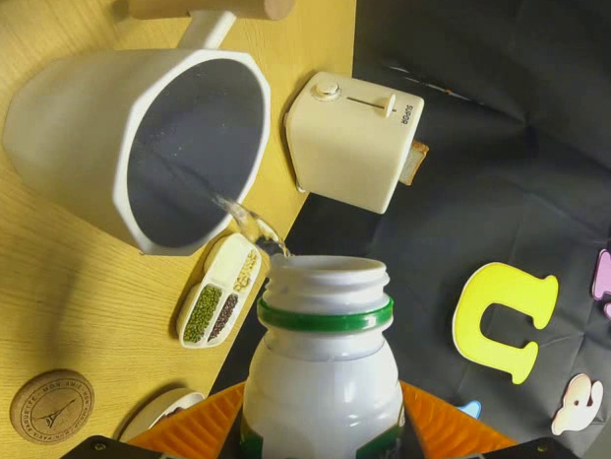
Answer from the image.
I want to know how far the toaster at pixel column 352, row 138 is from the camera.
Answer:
14.6 inches
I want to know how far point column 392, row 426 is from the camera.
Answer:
3.3 inches
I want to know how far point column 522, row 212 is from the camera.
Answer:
27.7 inches
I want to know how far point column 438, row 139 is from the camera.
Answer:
30.4 inches
